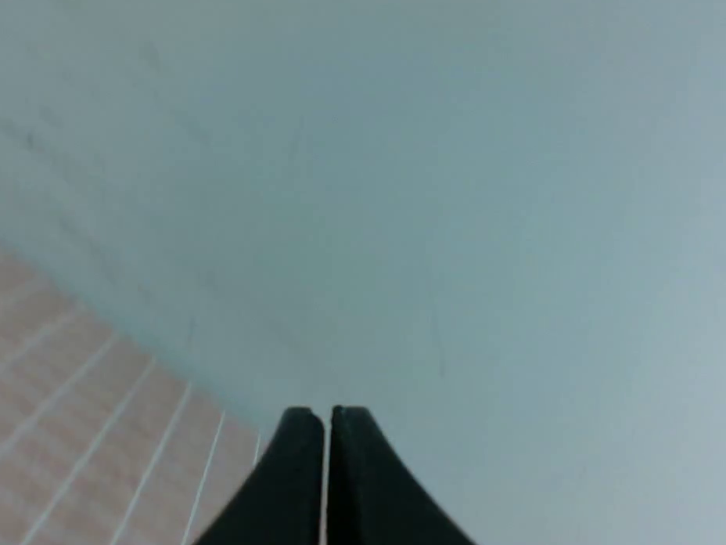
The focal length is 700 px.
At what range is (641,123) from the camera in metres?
0.517

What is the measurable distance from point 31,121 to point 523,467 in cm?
49.2

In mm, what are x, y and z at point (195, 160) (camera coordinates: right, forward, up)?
(-125, 524, 84)

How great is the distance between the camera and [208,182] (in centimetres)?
53.0

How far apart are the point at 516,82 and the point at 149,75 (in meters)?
0.259

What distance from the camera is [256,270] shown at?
0.558m

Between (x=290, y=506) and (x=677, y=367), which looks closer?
(x=290, y=506)

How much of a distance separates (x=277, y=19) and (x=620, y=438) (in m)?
0.439

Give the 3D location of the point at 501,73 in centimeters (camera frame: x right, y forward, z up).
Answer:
(9.6, 50.2, 13.8)

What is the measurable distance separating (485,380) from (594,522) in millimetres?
177

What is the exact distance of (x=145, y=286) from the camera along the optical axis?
562 mm

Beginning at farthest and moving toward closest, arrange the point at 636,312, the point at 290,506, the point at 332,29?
the point at 636,312, the point at 332,29, the point at 290,506

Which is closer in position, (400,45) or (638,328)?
(400,45)

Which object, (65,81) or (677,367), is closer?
(65,81)

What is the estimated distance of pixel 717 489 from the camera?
0.634 meters

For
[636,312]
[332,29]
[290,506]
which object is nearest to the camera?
[290,506]

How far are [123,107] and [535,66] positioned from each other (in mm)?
294

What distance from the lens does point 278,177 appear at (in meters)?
0.529

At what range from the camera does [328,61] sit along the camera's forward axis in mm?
497

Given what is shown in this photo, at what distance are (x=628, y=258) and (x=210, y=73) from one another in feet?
1.122

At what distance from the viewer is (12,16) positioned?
0.485 m

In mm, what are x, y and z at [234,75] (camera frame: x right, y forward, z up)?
(-92, 500, 140)

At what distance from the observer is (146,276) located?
22.00 inches
